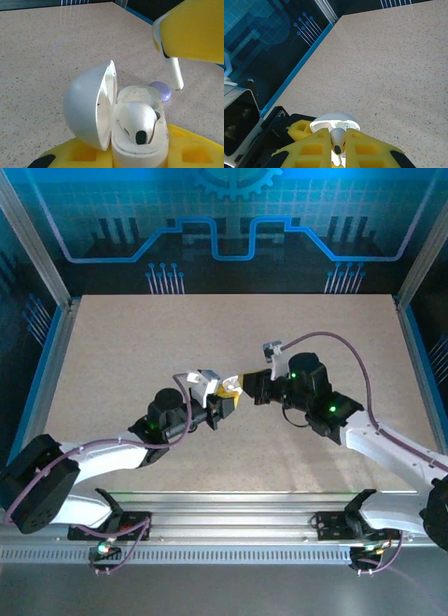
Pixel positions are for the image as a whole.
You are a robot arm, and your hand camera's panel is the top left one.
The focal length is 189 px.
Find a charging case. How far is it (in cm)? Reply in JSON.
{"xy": [138, 151], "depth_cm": 5.7}
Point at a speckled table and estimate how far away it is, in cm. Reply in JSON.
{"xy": [41, 48], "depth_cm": 41.4}
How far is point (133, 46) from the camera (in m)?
0.546
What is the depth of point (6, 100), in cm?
28.9
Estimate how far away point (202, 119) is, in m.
0.386
